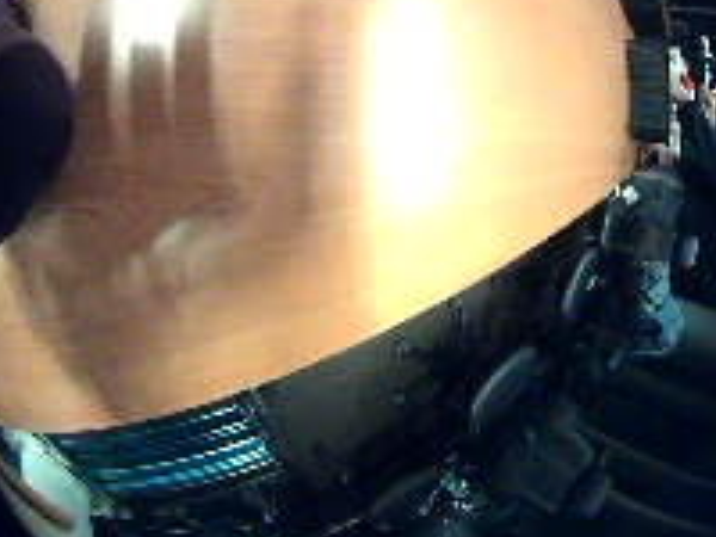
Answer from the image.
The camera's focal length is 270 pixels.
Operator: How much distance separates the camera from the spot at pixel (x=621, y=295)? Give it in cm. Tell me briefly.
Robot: Somewhere near 125.1 cm.
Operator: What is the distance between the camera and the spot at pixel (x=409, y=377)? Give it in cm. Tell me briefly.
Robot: Somewhere near 152.9 cm.
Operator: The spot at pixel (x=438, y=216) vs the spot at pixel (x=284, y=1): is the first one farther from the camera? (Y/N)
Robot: Y
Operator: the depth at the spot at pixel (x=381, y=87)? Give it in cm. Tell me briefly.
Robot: About 14.6 cm from the camera.
